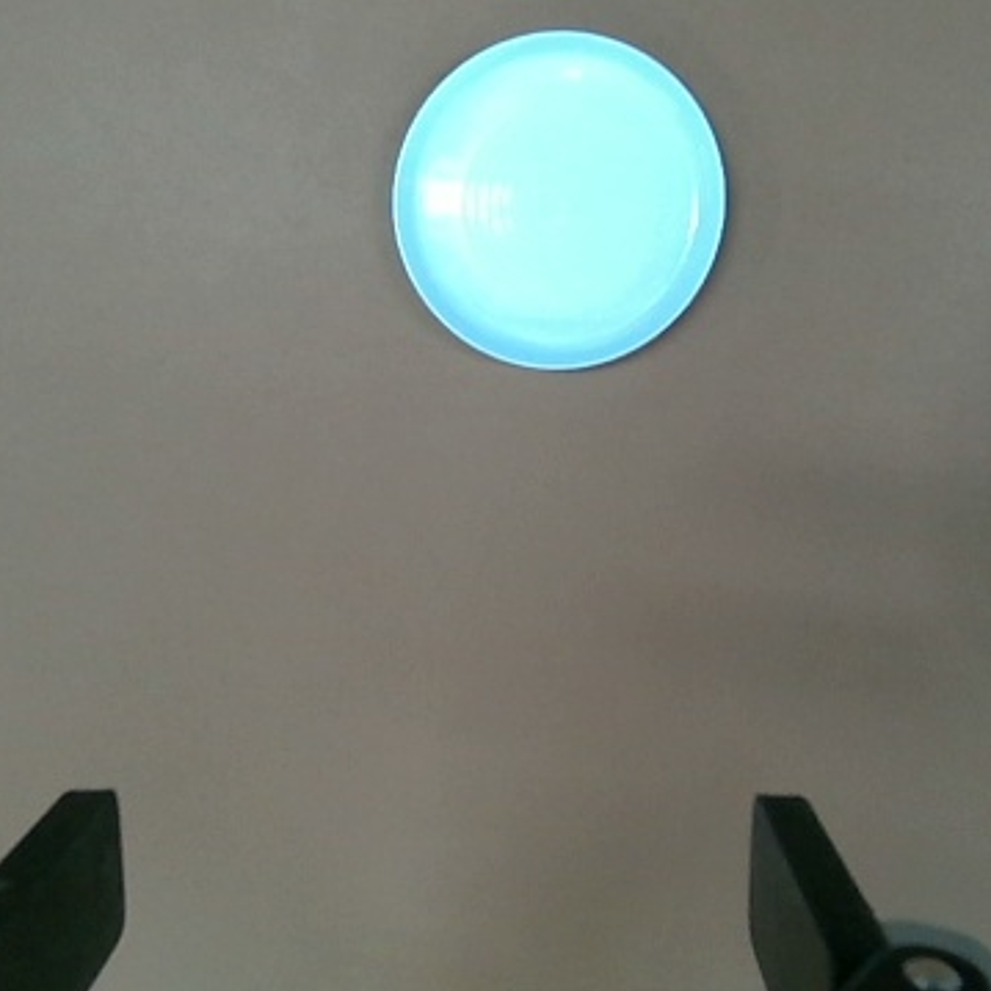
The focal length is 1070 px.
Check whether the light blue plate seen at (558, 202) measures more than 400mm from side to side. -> no
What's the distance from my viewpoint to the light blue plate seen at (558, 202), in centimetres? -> 60.8cm
